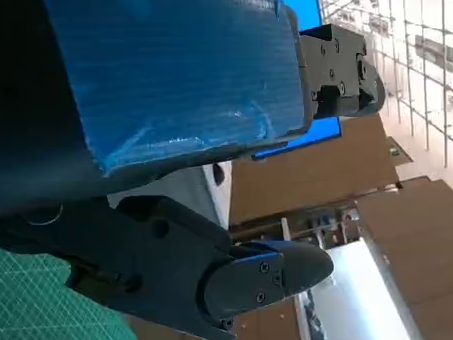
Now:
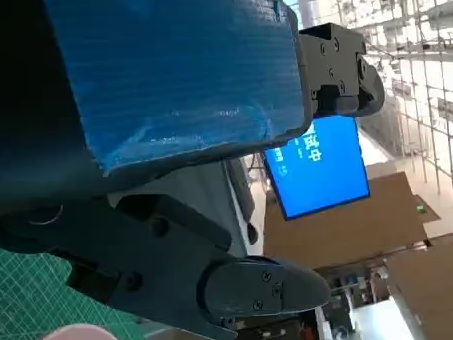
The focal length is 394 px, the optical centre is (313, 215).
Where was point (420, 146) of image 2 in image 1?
[395, 86]
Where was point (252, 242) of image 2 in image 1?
[218, 183]
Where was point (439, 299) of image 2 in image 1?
[408, 240]
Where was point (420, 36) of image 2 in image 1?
out of view
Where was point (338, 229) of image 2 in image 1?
[310, 171]
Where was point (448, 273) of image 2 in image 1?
[417, 215]
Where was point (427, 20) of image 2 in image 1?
out of view
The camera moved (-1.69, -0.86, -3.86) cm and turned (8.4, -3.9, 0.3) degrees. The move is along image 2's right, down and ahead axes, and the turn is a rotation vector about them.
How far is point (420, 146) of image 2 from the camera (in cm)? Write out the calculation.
In image 1: (395, 86)
Lens distortion: small
Without the rotation = (395, 86) rotated by (-8.4, 3.9, -0.3) degrees = (419, 145)
Parallax in x = 419 - 420 = -1 px, too small to triangulate
Estimated depth ≈ 528.5 cm
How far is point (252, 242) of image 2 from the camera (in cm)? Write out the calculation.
In image 1: (218, 183)
Lens distortion: small
Without the rotation = (218, 183) rotated by (-8.4, 3.9, -0.3) degrees = (246, 241)
Parallax in x = 246 - 252 = -6 px, too small to triangulate
Estimated depth ≈ 140.2 cm
